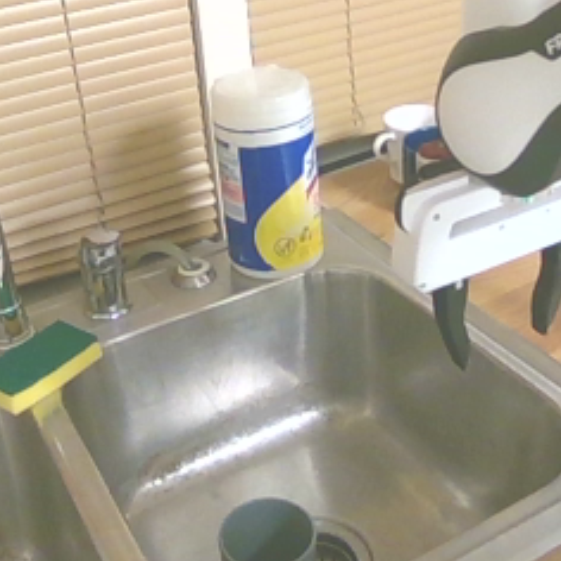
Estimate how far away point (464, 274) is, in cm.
71.9
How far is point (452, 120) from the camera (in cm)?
55.5
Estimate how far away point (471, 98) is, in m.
0.54
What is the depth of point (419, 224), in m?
0.67
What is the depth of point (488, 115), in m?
0.53
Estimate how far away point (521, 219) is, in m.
0.71
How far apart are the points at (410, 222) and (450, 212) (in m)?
0.03
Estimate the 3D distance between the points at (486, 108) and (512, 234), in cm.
21.4
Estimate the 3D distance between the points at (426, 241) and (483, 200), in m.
0.05
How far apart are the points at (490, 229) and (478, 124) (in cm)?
18.8
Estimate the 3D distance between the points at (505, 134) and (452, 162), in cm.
15.7
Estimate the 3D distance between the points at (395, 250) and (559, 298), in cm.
17.1
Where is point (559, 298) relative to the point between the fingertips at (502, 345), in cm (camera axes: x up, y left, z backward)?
4.1, -4.6, 0.7
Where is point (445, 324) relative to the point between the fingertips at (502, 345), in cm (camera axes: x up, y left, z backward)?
2.4, 5.3, 3.3
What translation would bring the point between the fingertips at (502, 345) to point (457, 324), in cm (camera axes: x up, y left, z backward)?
2.8, 4.7, 5.2
